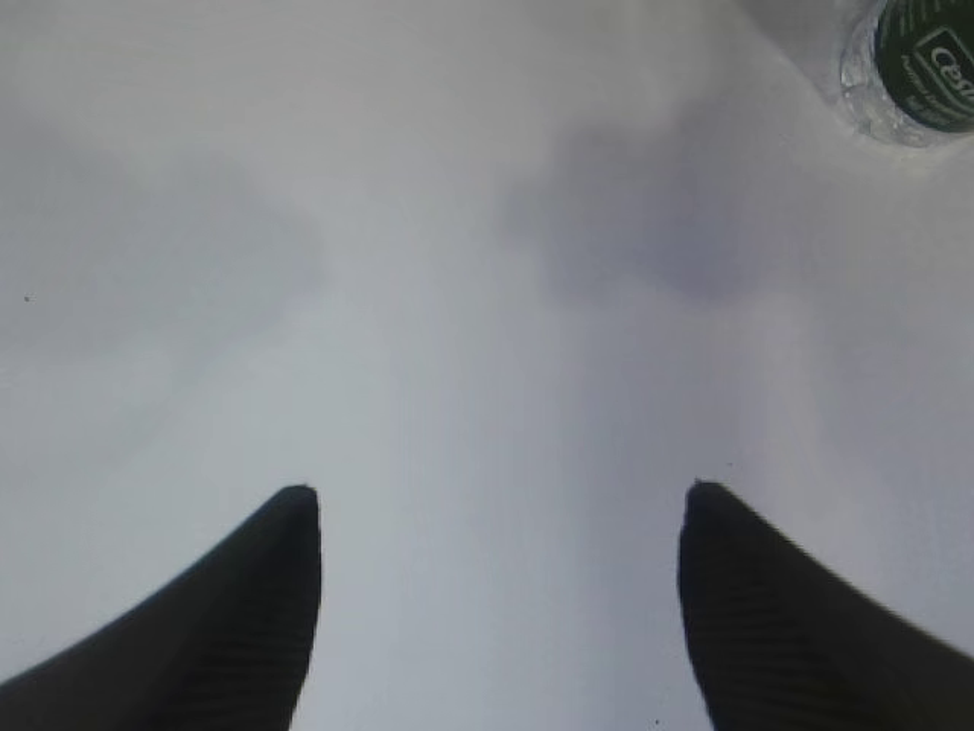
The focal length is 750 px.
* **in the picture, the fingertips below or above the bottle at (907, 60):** below
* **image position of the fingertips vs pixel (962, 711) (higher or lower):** higher
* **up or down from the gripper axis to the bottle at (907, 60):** up
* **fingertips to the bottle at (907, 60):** 23 cm
